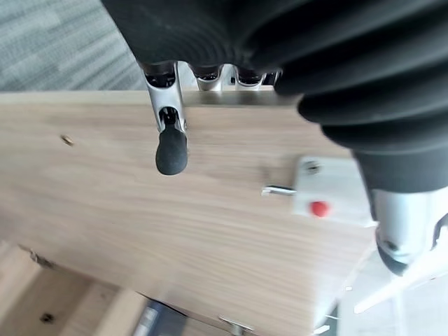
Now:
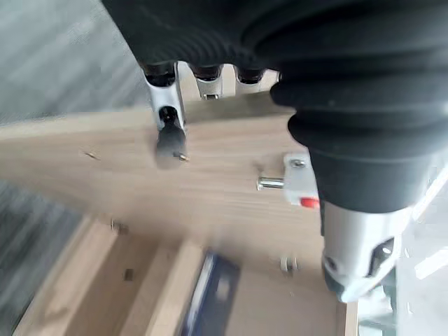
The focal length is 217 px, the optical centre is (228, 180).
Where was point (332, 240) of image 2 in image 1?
on the gripper
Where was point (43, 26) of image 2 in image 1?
out of view
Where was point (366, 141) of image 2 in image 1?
on the gripper
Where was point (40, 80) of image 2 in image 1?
out of view
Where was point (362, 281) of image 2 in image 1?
on the gripper
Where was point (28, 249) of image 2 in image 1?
out of view
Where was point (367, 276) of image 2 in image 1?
on the gripper
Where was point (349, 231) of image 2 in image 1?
on the gripper
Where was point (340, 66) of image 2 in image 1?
on the gripper
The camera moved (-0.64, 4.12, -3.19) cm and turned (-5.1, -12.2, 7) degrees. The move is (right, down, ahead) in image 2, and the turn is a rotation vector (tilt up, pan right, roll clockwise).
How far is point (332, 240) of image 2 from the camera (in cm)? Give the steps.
In image 1: it moves with the camera, so can't triangulate
Estimated depth ≈ 8.1 cm
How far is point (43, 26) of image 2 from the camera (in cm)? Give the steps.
In image 1: out of view, so can't triangulate
Estimated depth ≈ 60.8 cm
